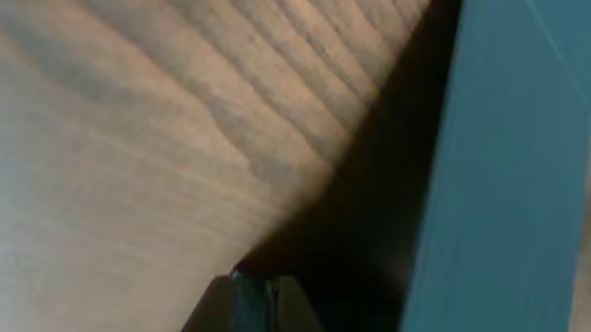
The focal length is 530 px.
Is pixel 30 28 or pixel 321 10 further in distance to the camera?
pixel 321 10

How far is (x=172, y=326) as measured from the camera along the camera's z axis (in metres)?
0.213

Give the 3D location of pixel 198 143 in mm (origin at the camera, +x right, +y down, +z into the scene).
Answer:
(-32, -8, 173)

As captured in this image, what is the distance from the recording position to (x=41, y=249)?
0.159 meters

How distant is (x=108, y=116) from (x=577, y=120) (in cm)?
26.3

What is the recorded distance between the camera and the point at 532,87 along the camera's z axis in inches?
9.76

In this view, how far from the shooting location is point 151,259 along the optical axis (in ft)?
0.615

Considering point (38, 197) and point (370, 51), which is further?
point (370, 51)

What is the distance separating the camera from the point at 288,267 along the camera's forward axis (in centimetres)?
23.7

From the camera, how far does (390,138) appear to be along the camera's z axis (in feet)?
0.765

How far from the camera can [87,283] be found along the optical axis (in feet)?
0.578

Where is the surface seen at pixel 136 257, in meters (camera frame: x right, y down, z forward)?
(-0.055, 0.031, 0.183)

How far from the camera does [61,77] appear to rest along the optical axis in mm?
134

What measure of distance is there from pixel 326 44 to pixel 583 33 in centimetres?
17.4

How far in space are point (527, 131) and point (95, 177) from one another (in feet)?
0.609

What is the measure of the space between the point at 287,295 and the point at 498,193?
157mm

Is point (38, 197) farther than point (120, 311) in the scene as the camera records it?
No

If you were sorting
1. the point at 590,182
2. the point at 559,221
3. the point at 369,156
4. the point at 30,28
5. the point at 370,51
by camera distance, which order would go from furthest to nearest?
1. the point at 590,182
2. the point at 559,221
3. the point at 369,156
4. the point at 370,51
5. the point at 30,28

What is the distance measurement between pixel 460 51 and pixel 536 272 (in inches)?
5.11

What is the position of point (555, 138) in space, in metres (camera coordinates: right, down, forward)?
(0.131, -0.015, 0.276)

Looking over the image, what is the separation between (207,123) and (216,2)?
0.131 feet

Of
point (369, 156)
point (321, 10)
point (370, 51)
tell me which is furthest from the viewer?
point (369, 156)

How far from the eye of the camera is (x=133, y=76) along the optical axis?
0.481 ft
